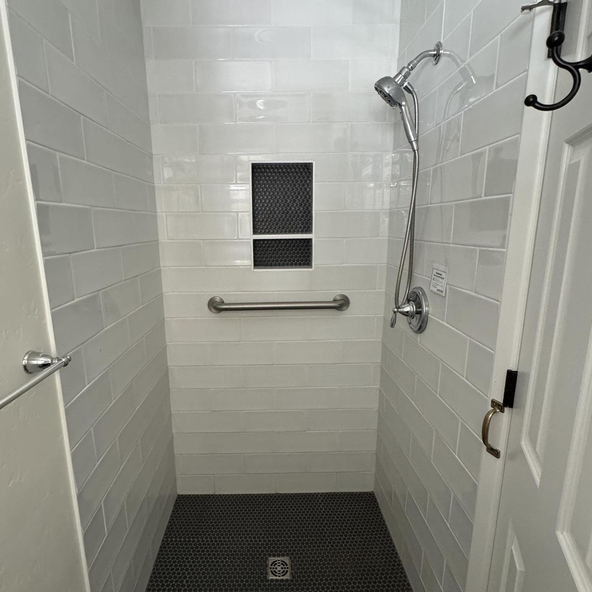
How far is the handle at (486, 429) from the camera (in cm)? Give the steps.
Edge pixels: (494, 399), (490, 455)
Physical span: about 14.2 cm
Apparent span = sqrt((494 - 490)^2 + (455 - 399)^2) = 56 px
Focal length: about 370 px
Depth = focal length * physical span / apparent span = 370 * 14.2 / 56 = 93.8 cm
